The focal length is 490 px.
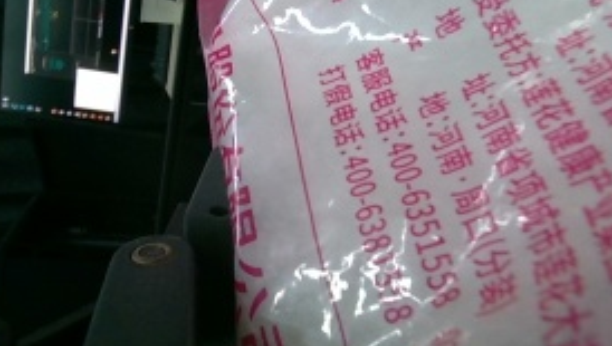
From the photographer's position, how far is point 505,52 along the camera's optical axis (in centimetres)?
7.9

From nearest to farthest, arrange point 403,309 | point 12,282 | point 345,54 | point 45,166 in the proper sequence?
1. point 403,309
2. point 345,54
3. point 12,282
4. point 45,166

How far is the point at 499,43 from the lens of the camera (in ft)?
0.26

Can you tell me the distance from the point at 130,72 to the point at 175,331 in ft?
5.92

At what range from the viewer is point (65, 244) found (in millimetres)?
1717

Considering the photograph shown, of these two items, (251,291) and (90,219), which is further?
(90,219)

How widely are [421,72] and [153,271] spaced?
55 millimetres

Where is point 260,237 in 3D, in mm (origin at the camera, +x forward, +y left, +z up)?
(84, 8, -11)

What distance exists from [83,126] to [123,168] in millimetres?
218

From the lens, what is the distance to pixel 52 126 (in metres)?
1.84

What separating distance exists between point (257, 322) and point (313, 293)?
1.0 cm

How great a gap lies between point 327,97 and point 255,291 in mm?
37

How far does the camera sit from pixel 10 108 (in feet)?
5.43

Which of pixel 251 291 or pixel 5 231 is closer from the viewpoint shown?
pixel 251 291

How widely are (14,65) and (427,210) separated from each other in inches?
74.33

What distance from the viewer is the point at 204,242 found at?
8.7 centimetres

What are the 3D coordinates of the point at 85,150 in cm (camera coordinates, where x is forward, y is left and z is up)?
(188.1, 85.9, 8.7)

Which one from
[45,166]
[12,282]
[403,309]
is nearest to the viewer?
[403,309]

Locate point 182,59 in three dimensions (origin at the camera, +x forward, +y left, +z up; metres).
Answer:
(1.140, 0.292, 0.268)

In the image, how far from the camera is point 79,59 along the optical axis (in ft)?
5.46

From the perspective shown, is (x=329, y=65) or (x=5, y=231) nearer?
(x=329, y=65)

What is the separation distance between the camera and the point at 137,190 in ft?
6.35

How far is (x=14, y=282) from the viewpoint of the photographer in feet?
4.94
